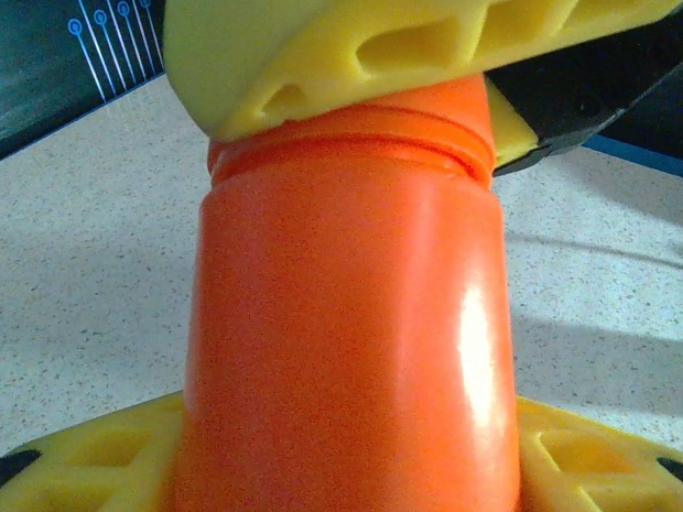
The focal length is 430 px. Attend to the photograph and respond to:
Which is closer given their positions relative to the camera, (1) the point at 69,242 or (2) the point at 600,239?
(1) the point at 69,242

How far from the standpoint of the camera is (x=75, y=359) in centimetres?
31.8

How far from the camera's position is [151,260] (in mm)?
384

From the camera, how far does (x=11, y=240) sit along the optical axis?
1.283 ft

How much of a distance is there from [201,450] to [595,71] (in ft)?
0.373

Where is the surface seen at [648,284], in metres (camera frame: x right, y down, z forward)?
(0.283, 0.026, 0.393)

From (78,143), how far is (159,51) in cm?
21.6

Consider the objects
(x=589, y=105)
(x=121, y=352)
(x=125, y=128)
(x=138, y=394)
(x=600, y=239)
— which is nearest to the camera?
(x=589, y=105)

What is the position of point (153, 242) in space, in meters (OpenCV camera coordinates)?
(-0.176, -0.012, 0.398)

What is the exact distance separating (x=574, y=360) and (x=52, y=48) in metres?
0.632

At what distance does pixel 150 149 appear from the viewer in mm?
492

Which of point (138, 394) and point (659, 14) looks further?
point (138, 394)

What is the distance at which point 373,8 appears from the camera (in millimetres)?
38

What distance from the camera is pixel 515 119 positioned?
103mm

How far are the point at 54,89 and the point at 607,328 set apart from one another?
25.45 inches

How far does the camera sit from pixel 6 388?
301 millimetres

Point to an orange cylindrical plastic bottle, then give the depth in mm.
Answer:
[345,352], 51 mm

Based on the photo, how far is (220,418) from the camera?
0.177 ft
